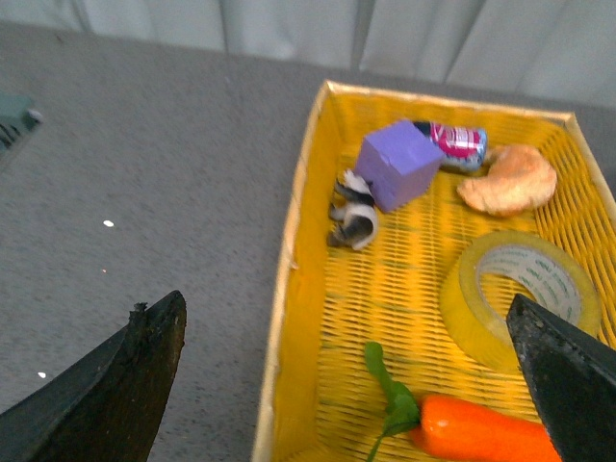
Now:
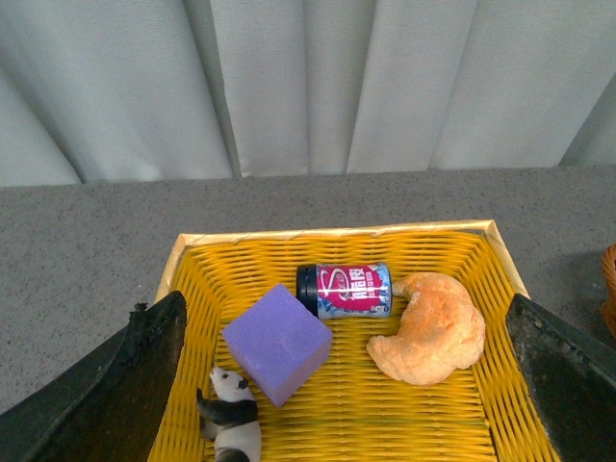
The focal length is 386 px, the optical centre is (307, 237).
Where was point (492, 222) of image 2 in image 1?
[572, 115]
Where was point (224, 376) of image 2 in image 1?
[355, 175]
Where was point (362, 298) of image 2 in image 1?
[463, 148]
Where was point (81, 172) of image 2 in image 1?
[227, 41]
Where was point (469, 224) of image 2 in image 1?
[552, 114]
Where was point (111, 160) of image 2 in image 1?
[257, 35]
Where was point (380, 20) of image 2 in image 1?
out of view
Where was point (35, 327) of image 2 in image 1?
[197, 136]
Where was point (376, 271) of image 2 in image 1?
[477, 131]
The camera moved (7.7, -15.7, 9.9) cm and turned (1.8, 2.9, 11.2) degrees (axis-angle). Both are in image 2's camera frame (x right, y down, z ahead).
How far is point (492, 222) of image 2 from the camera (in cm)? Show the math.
Same point in image 1: (572, 115)
Lens distortion: small
Without the rotation = (572, 115) rotated by (-1.8, -2.9, -11.2) degrees = (516, 87)
Parallax in y = 87 - 222 = -135 px
Pixels from centre = 87 - 237 = -150 px
Depth = (focal length · move down - pixels from centre · move ahead) / parallax = (386 · (-15.7) - (-150) · 9.9) / (-135) = (-6060.2 - (-1485)) / (-135) = -4575.2 / (-135) = 33.9 cm
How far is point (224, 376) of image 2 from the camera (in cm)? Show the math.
Same point in image 1: (355, 175)
Lens distortion: small
Without the rotation = (355, 175) rotated by (-1.8, -2.9, -11.2) degrees = (324, 181)
Parallax in y = 181 - 376 = -195 px
Pixels from centre = 181 - 237 = -56 px
Depth = (focal length · move down - pixels from centre · move ahead) / parallax = (386 · (-15.7) - (-56) · 9.9) / (-195) = (-6060.2 - (-554.4)) / (-195) = -5505.8 / (-195) = 28.2 cm
